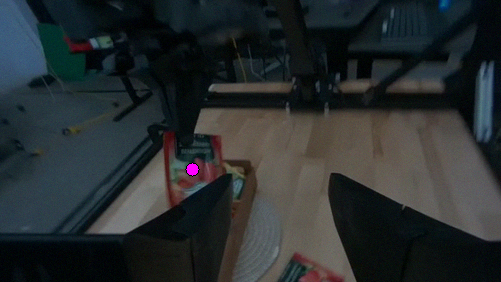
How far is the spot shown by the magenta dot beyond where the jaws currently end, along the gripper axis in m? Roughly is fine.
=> 0.11 m.
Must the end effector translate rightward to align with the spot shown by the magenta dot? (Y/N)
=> N.
